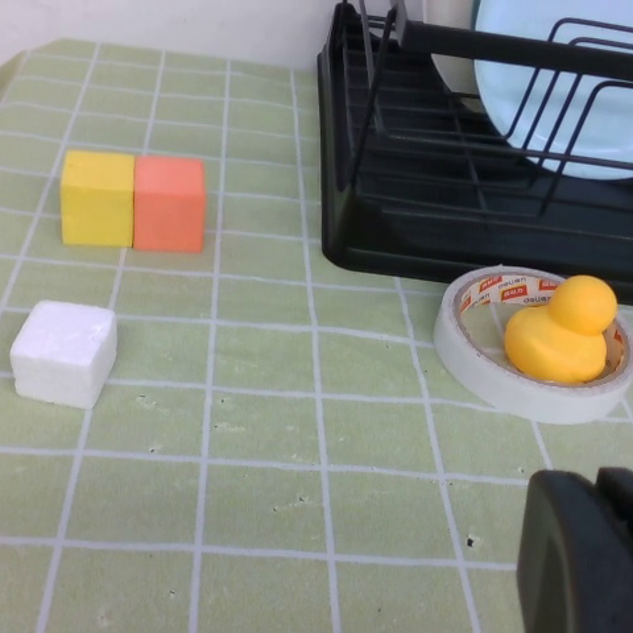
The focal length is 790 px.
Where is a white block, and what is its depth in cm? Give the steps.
Pixel: (61, 350)
Edge pixels: (13, 343), (114, 362)
Apparent span = √((114 - 13)² + (362 - 343)²) = 103 px
Actual span ≈ 4.2 cm
Depth = focal length × actual span / apparent span = 790 × 4.2 / 103 = 32.2 cm
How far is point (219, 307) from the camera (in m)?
0.390
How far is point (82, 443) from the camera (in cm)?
31.5
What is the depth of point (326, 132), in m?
0.526
